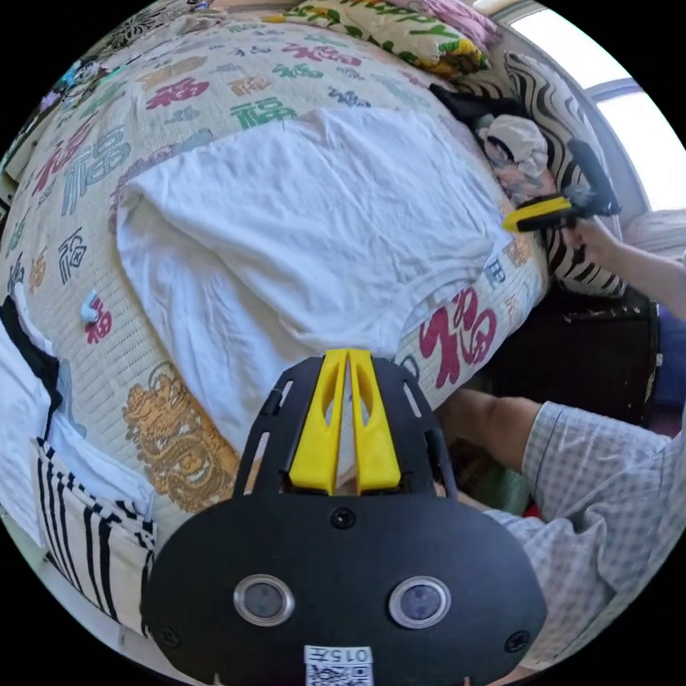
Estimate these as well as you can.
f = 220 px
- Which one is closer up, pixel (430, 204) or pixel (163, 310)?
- pixel (163, 310)
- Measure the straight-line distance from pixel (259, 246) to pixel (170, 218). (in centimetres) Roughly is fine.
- about 11 cm
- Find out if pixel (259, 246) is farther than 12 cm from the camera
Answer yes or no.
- yes
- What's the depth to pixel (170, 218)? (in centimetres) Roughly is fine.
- about 17 cm
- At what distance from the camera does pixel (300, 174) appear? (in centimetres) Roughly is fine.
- about 23 cm
